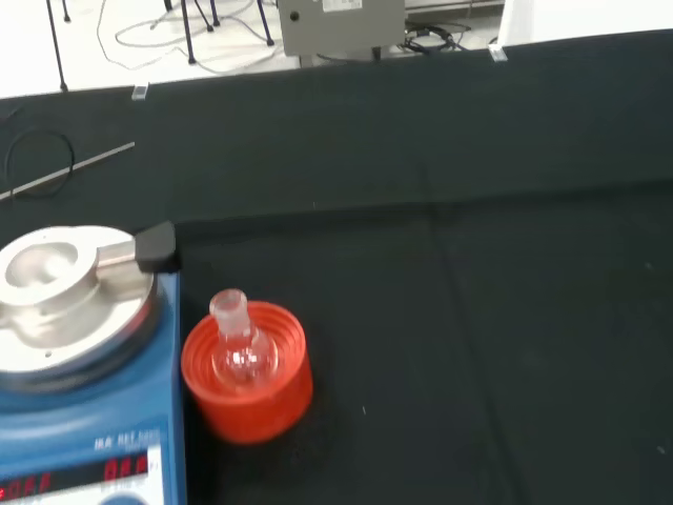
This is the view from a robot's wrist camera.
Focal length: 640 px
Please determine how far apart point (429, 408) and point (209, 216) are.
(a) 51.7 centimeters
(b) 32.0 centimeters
b
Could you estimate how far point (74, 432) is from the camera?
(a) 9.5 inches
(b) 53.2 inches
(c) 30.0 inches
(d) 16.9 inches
d
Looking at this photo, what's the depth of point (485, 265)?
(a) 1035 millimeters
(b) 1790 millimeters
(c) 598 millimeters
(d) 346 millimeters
c
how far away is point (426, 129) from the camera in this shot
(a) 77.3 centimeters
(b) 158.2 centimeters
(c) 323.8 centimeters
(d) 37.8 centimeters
a
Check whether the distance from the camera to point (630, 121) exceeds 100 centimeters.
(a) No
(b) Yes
a
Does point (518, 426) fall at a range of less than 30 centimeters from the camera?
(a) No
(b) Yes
a
